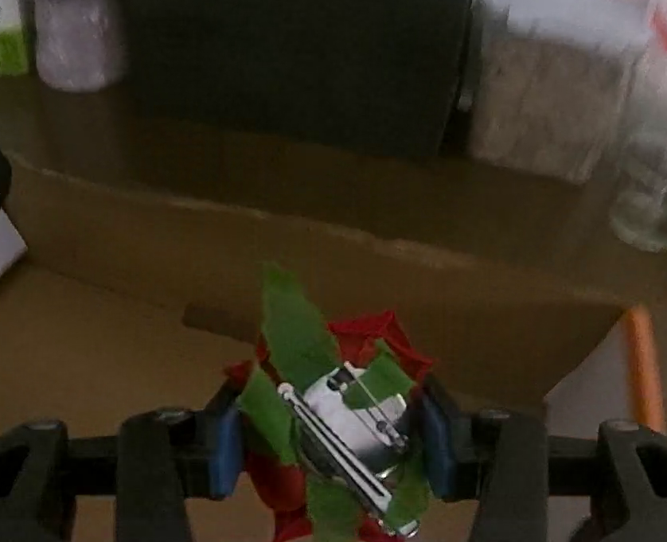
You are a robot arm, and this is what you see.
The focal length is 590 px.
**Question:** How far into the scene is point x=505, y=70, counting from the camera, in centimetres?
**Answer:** 36.1cm.

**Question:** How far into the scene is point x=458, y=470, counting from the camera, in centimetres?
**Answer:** 9.7cm.

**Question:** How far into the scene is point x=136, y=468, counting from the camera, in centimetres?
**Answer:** 7.9cm.

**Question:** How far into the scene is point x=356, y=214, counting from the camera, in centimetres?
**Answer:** 36.7cm.

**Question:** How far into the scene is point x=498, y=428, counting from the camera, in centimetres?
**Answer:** 9.7cm.

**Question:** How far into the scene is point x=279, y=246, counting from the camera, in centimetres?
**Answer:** 24.8cm.

